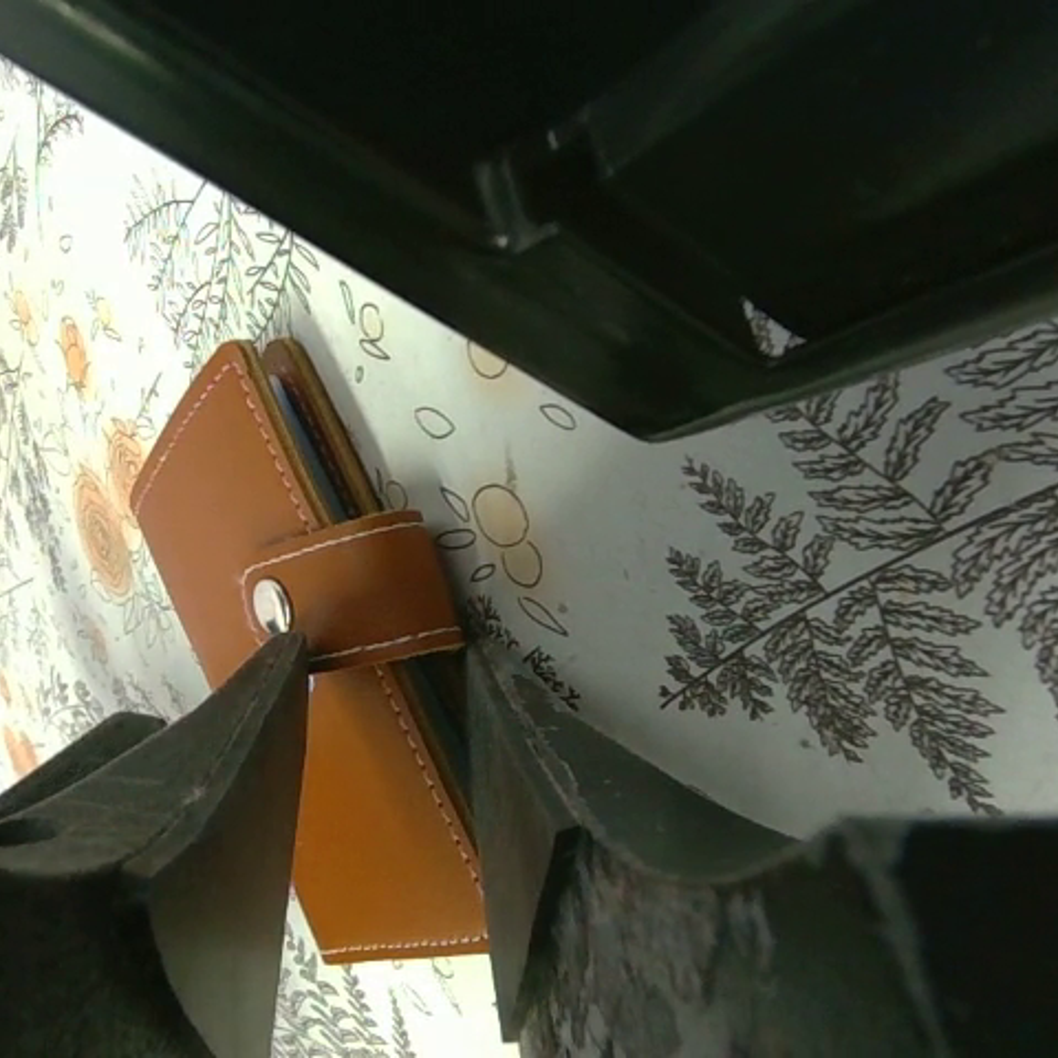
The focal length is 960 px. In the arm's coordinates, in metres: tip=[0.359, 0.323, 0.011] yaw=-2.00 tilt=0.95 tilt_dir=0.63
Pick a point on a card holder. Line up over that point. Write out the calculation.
Card holder: pixel (263, 519)
Where the gripper would land: (387, 656)
Offset right in the picture ≈ -0.031 m
Offset up in the picture ≈ 0.013 m
Picture right, in the arm's axes = (cos(yaw), sin(yaw)) = (cos(-2.00), sin(-2.00)) = (-0.416, -0.909)
Picture up, in the arm's axes = (-sin(yaw), cos(yaw)) = (0.909, -0.416)
Move = offset right * picture right + offset up * picture up = -0.031 * (-0.416, -0.909) + 0.013 * (0.909, -0.416) = (0.025, 0.023) m
New position = tip + move = (0.359, 0.323) + (0.025, 0.023) = (0.384, 0.346) m
Distance to move = sqrt(0.025^2 + 0.023^2) = 0.034 m
Lined up to begin with (within 0.02 m)? 0.034 >= 0.02, so no
